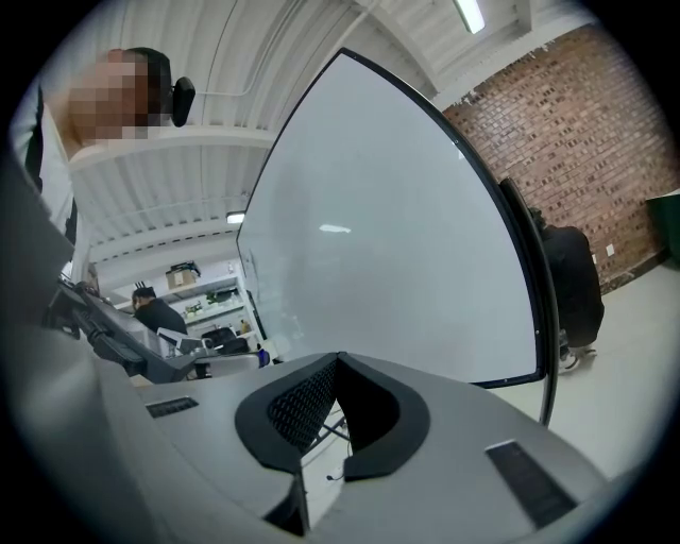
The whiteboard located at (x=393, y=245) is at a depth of 344 mm.
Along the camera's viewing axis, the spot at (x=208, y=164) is 1589 mm out.
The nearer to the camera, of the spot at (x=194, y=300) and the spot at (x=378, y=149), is the spot at (x=378, y=149).
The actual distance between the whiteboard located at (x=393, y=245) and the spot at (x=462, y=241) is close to 141 mm.
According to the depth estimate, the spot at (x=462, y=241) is 246 mm from the camera.
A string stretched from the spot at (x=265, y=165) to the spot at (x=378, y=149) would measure 658 mm.
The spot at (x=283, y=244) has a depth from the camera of 679 mm.
